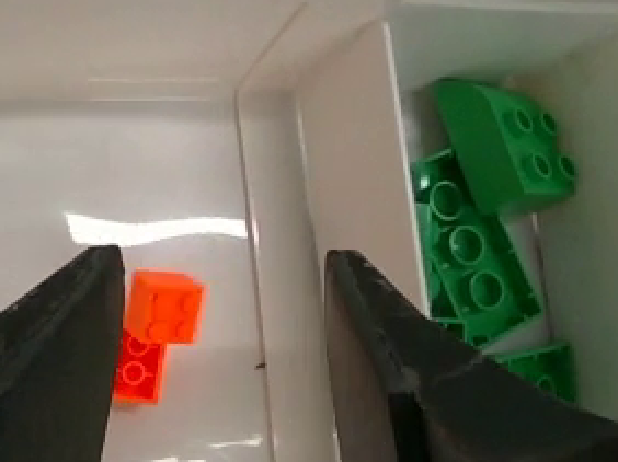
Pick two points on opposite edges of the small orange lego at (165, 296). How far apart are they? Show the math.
True span ≈ 2.0 cm
Endpoints: (158, 341), (170, 272)
Apparent span = √((170 − 158)² + (341 − 272)²) = 70 px
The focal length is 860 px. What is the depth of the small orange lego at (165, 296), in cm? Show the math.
Distance = focal length × true span ÷ apparent span = 860 × 2.0 ÷ 70 = 24.6 cm
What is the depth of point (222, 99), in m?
0.280
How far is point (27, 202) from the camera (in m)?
0.254
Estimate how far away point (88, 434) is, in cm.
12.9
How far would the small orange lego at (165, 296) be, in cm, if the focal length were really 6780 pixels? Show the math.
Distance = focal length × true span ÷ apparent span = 6780 × 2.0 ÷ 70 = 193.7 cm
